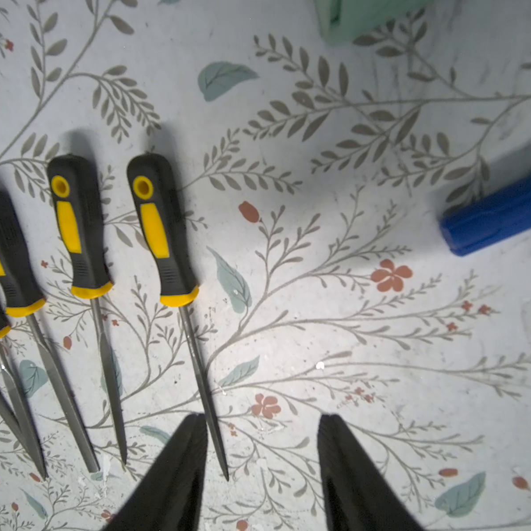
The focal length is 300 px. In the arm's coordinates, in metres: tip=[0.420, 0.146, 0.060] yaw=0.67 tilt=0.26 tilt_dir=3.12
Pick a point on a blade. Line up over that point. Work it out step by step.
Blade: pixel (49, 356)
Where the gripper would land: (288, 339)
Gap right in the picture ~ -0.139 m
Gap up in the picture ~ -0.025 m
Picture right, in the arm's axes = (cos(yaw), sin(yaw)) = (cos(0.67), sin(0.67)) = (0.784, 0.621)
Picture up, in the arm's axes = (-sin(yaw), cos(yaw)) = (-0.621, 0.784)
Move = gap right * picture right + gap up * picture up = -0.139 * (0.784, 0.621) + (-0.025) * (-0.621, 0.784) = (-0.093, -0.106) m
Target = tip + move = (0.420, 0.146) + (-0.093, -0.106) = (0.327, 0.040) m
Length of the move = sqrt((-0.093)**2 + (-0.106)**2) = 0.141 m
Lined up before the move (within 0.02 m)? 0.141 >= 0.02, so no
